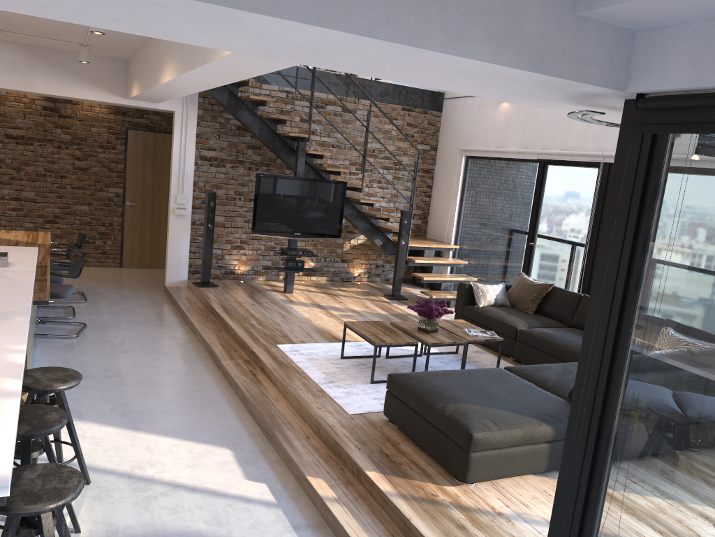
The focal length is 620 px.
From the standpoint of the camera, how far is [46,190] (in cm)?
891

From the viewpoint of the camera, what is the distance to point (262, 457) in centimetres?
405

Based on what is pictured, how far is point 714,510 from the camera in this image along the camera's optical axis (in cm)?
185

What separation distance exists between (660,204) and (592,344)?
54 centimetres

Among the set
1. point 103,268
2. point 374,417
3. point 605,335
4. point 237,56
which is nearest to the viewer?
point 605,335

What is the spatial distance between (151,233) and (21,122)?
2.33 meters

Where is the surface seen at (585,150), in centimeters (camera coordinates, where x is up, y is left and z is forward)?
(142, -254, 690)

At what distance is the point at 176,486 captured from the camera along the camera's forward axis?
142 inches

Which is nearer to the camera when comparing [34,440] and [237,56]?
[34,440]

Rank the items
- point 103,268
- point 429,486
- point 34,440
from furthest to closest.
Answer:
1. point 103,268
2. point 429,486
3. point 34,440

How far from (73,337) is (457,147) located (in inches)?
227

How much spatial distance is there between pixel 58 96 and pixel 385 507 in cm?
651

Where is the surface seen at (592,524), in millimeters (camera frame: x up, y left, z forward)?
(-896, -855, 2252)

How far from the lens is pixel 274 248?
8741mm

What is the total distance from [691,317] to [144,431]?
353 centimetres

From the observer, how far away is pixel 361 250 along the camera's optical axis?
9343 mm

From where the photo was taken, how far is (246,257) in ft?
28.2

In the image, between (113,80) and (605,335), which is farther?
(113,80)

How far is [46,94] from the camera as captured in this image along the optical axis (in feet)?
23.5

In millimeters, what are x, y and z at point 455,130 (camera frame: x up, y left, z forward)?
(2175, -1447, 9134)

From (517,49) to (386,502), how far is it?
2479 mm

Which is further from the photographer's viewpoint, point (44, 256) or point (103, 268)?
point (103, 268)

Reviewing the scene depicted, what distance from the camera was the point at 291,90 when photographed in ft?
24.3
